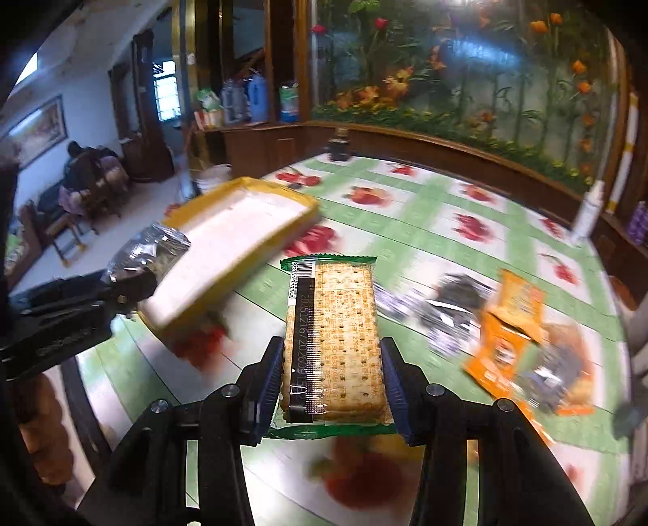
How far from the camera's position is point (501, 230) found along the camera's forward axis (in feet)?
1.28

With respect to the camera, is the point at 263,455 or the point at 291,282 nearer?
the point at 291,282

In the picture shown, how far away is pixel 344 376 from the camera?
3.96 inches

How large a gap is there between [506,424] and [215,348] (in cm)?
24.9

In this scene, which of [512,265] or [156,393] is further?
[512,265]

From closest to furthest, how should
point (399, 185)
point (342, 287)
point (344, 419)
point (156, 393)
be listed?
point (344, 419) → point (342, 287) → point (156, 393) → point (399, 185)

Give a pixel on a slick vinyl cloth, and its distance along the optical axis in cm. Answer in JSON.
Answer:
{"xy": [446, 243], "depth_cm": 35.5}

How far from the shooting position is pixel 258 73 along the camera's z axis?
1.24 m

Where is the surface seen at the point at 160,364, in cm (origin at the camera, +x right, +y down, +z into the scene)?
(-18.2, 9.1, 20.9)

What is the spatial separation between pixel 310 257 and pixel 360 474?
0.17 m

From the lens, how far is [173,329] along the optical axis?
0.22 meters

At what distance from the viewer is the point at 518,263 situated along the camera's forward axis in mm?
323

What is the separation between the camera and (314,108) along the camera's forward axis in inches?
50.86

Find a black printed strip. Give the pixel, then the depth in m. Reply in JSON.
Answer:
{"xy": [303, 344], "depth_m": 0.111}

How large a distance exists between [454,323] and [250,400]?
0.730 feet

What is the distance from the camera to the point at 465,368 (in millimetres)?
193

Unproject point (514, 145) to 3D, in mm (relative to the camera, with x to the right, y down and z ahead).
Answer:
(917, -668, 860)

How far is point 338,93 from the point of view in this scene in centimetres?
117.4

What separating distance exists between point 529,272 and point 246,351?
0.42m
